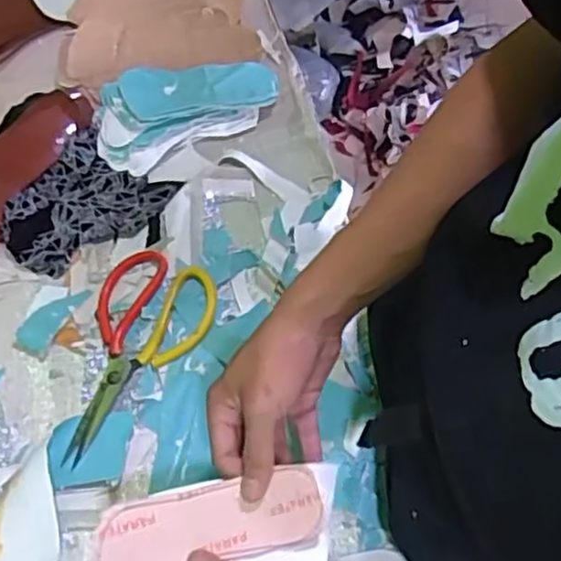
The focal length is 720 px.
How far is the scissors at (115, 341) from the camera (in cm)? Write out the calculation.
Opposite edges: (66, 450), (216, 301)
Actual size across the line of sight ~ 20.2 cm
Apparent size = sqrt((216 - 66)**2 + (450 - 301)**2) = 211 px
Depth = focal length * actual size / apparent size = 720 * 20.2 / 211 = 68.9 cm
